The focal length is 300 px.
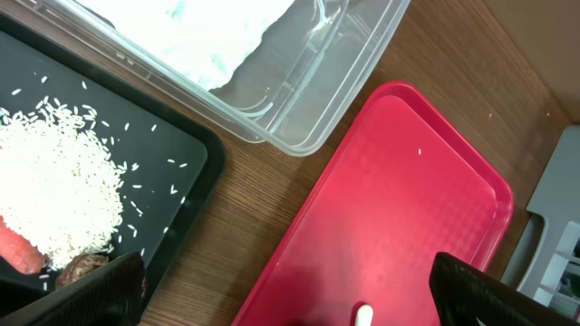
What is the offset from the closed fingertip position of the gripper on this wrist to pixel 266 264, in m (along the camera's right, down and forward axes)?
(-0.023, 0.070, 0.207)

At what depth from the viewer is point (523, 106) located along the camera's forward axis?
42.9cm

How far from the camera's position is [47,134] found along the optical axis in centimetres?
22.1

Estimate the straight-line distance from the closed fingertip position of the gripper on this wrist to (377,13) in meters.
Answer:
0.191

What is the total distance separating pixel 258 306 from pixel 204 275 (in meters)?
0.067

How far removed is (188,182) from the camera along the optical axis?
0.265 meters

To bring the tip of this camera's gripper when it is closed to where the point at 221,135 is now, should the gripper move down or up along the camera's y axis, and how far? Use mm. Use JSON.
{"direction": "up", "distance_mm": 60}

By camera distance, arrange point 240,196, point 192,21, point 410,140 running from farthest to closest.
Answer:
point 410,140 > point 240,196 > point 192,21

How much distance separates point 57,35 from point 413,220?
0.398 meters

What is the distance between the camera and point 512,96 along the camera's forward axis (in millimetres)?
418

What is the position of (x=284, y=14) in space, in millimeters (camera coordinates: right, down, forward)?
(-6, -144, 281)

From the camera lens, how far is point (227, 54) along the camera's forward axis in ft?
0.815

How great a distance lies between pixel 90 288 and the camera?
70mm

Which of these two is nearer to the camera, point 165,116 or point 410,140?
point 165,116

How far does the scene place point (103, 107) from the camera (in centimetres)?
23.4

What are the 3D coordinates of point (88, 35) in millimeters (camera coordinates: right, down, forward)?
(-156, -99, 225)

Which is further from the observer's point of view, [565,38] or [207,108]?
[565,38]

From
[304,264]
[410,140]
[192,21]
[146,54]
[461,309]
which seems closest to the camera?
[461,309]

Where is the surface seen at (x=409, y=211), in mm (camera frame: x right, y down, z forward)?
(147, 59, 363)

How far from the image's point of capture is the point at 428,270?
0.385 metres

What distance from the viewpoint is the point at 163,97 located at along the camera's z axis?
0.251 meters

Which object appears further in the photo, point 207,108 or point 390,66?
point 390,66

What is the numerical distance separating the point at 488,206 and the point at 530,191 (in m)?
0.103

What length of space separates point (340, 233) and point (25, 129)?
11.62 inches

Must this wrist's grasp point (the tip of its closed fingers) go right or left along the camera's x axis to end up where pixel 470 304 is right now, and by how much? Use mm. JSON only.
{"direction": "right", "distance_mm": 48}

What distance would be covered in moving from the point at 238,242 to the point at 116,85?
175mm

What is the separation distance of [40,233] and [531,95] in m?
0.610
